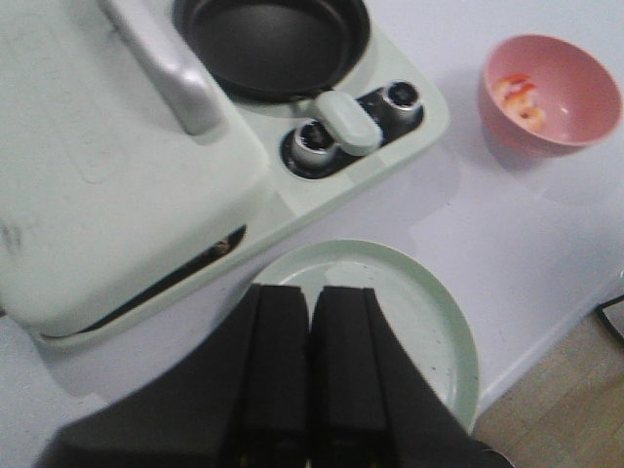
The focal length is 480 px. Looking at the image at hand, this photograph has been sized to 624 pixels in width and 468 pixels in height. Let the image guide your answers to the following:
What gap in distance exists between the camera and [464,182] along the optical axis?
45.3cm

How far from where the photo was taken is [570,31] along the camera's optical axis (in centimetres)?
57.7

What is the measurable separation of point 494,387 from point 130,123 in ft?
1.057

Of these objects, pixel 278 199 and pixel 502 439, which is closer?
pixel 278 199

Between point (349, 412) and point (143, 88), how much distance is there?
0.280 m

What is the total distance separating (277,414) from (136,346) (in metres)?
0.306

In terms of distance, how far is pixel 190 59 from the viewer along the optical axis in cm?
27.2

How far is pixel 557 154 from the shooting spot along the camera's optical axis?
43.4cm

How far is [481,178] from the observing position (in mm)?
458

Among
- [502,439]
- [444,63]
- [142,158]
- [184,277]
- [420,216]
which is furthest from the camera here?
[502,439]

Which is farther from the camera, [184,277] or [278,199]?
[278,199]

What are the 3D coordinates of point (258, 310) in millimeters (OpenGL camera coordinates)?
(-12, -21, -103)

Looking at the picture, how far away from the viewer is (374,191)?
43.4cm

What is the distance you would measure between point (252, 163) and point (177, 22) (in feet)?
0.582

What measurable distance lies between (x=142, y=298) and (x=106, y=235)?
55 millimetres

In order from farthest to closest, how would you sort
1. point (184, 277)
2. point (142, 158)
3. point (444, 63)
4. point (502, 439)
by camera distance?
1. point (502, 439)
2. point (444, 63)
3. point (184, 277)
4. point (142, 158)

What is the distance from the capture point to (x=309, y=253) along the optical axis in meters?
0.379

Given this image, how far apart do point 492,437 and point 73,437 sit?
1218 millimetres

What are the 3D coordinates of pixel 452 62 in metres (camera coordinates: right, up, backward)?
(0.154, 0.164, -0.528)

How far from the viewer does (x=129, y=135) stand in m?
0.292

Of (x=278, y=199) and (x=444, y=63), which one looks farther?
(x=444, y=63)

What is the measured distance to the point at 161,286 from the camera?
1.006 feet

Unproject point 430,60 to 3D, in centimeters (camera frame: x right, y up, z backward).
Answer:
(12.8, 16.5, -52.4)
